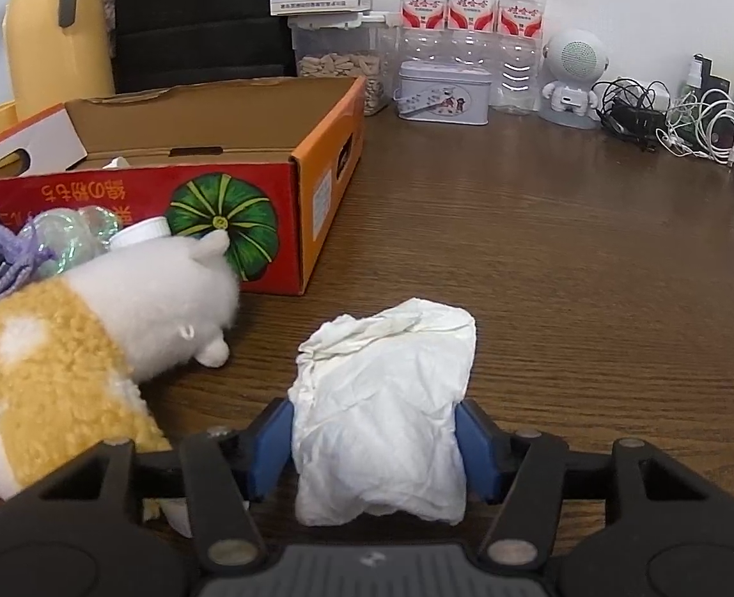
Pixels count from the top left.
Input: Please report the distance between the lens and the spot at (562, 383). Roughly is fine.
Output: 7 in.
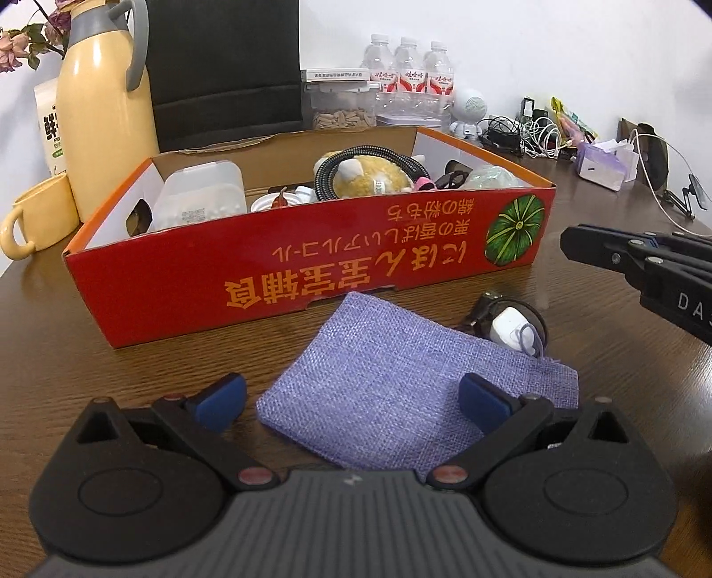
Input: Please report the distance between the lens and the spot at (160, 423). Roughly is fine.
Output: 3 in.
